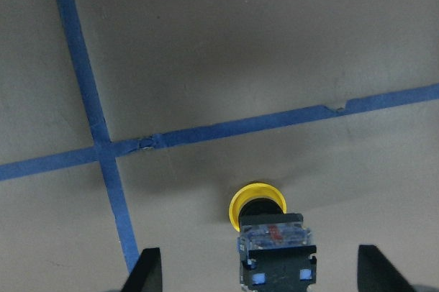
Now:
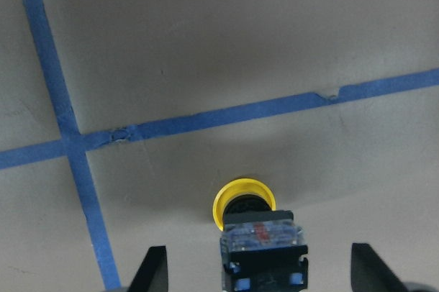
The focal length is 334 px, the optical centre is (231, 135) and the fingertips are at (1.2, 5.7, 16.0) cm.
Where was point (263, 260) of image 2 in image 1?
[276, 258]
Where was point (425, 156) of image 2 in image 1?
[426, 164]
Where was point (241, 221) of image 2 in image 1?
[256, 223]
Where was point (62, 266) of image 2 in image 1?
[93, 260]
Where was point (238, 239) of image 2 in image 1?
[255, 239]
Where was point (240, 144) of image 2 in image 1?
[254, 152]
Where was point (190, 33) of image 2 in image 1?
[210, 52]
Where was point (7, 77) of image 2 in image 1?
[47, 91]
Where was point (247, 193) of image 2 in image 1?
[261, 196]
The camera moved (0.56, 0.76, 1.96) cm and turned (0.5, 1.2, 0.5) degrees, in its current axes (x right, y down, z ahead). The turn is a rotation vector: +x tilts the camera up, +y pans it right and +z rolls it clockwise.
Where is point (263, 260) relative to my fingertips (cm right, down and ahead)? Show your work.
In image 1: (276, 258)
Lens distortion: small
With the camera's turn undone = (276, 258) rotated by (-0.5, -1.2, -0.5) degrees = (270, 261)
Shift in x = 270 - 263 = 7 px, too small to triangulate
Estimated depth ~ 13.6 cm
Right of the camera = (x - centre x) * depth / focal length = (263 - 231) * 13.6 / 334 = 1.3 cm
Down from the camera = (y - centre y) * depth / focal length = (260 - 135) * 13.6 / 334 = 5.1 cm
Offset = (right, down, depth) - fingertips = (1.3, 5.1, 13.6) - (1.2, 5.7, 16.0) = (0.1, -0.6, -2.4) cm
Between the fingers? yes
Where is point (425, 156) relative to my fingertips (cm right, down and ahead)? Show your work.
In image 1: (426, 164)
Lens distortion: small
With the camera's turn undone = (426, 164) rotated by (-0.5, -1.2, -0.5) degrees = (417, 165)
Shift in y = 165 - 156 = 9 px, too small to triangulate
Estimated depth ~ 21.8 cm
Right of the camera = (x - centre x) * depth / focal length = (425 - 231) * 21.8 / 334 = 12.7 cm
Down from the camera = (y - centre y) * depth / focal length = (156 - 135) * 21.8 / 334 = 1.4 cm
Offset = (right, down, depth) - fingertips = (12.7, 1.4, 21.8) - (1.2, 5.7, 16.0) = (11.5, -4.3, 5.8) cm
Between the fingers? no
